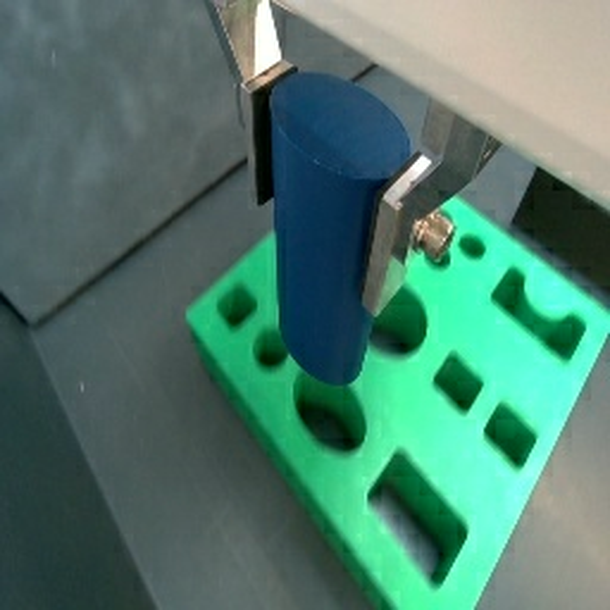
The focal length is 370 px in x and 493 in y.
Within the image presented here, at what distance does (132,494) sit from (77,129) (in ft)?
0.817

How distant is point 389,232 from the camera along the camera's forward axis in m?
0.120

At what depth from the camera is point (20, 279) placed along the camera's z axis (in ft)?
1.063

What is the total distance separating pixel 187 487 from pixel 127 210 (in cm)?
21.4

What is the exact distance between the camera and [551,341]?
11.63 inches

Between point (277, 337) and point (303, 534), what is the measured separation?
0.106 m

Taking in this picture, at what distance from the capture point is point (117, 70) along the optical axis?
353mm

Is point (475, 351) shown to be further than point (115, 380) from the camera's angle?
No

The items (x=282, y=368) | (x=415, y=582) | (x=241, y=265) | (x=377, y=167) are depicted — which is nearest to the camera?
(x=377, y=167)

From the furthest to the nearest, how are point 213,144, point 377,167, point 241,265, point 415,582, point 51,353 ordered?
point 213,144, point 51,353, point 241,265, point 415,582, point 377,167

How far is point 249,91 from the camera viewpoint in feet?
0.442

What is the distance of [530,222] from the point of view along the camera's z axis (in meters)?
0.370

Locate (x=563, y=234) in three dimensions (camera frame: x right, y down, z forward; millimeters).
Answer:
(251, -52, 350)

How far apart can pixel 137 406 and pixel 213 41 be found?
294mm

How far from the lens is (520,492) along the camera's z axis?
22.2 centimetres

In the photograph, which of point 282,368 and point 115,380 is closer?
point 282,368

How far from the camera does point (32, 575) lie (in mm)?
176

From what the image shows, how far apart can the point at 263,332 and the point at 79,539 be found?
14.9 cm

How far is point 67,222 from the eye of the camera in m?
0.342

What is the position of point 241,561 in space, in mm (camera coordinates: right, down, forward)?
(-38, 129, 252)

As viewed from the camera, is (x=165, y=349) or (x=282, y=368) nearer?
(x=282, y=368)

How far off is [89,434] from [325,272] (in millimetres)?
245

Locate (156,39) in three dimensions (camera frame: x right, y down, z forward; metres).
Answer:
(-0.141, -0.200, 0.368)
